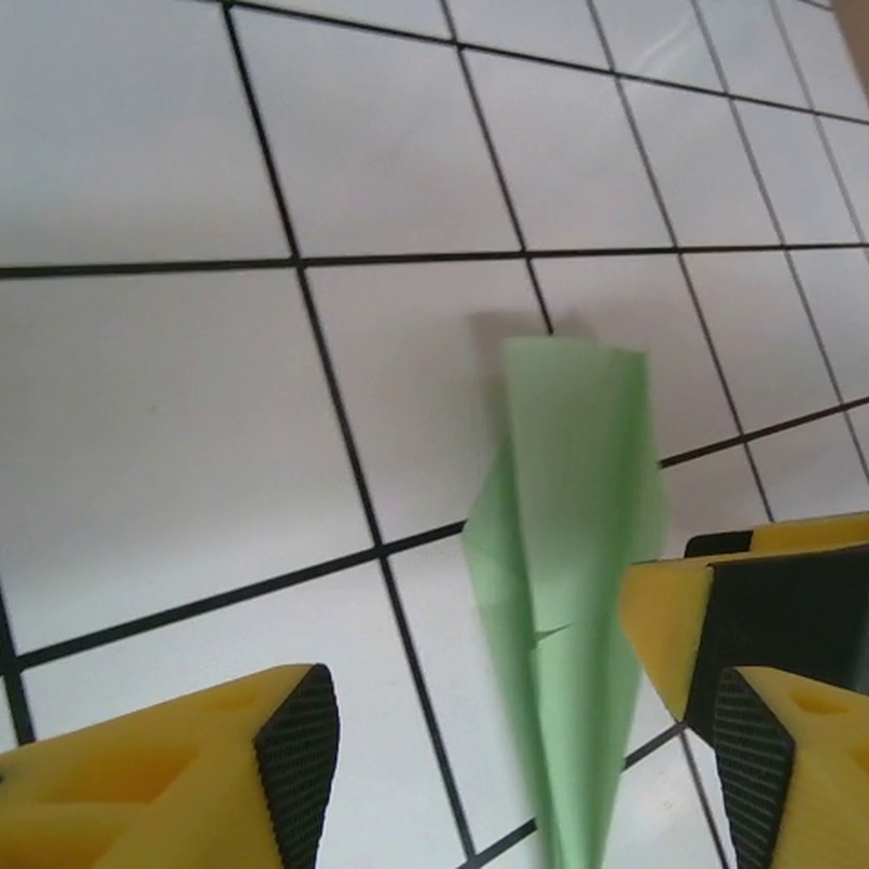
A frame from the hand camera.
Input: Camera distance of the plane at (565, 582)?
A) 26.6 centimetres
B) 38.1 centimetres
Output: A
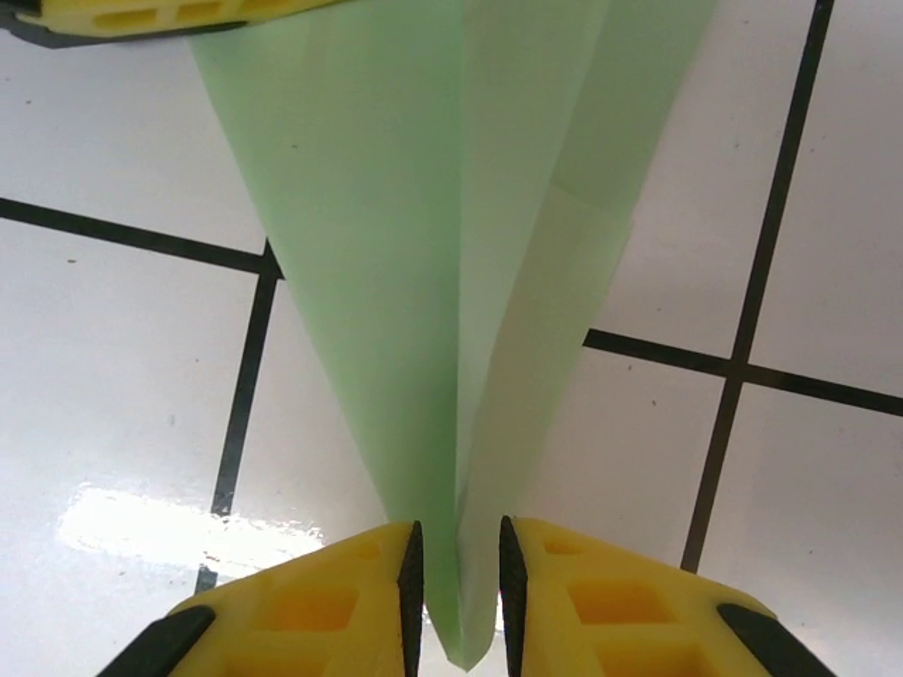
Input: Camera distance of the pale mint-green paper plane at (380, 254)?
A) 11.2 centimetres
B) 6.0 centimetres
C) 39.6 centimetres
D) 21.1 centimetres
Output: A
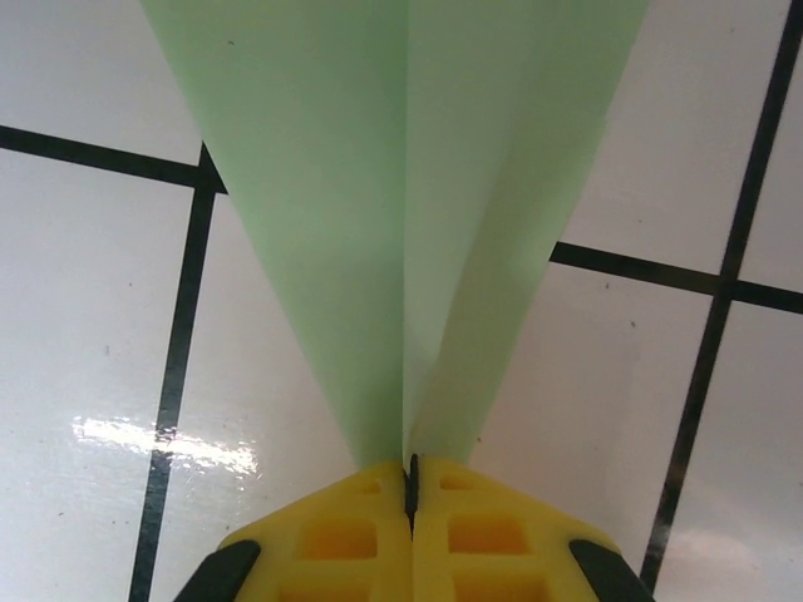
Input: Camera distance of the paper at (378, 187)?
A) 2.1 centimetres
B) 3.4 centimetres
C) 5.5 centimetres
D) 9.0 centimetres
Output: D
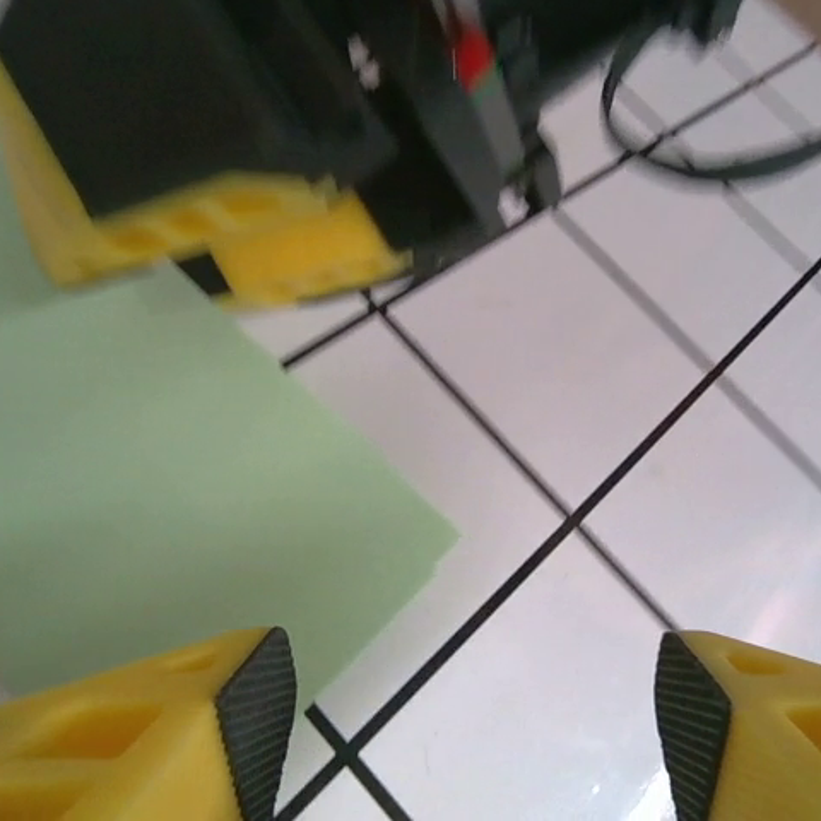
Input: Camera distance of the paper at (146, 464)?
A) 199.9 centimetres
B) 91.4 centimetres
C) 19.1 centimetres
D) 41.8 centimetres
Output: C
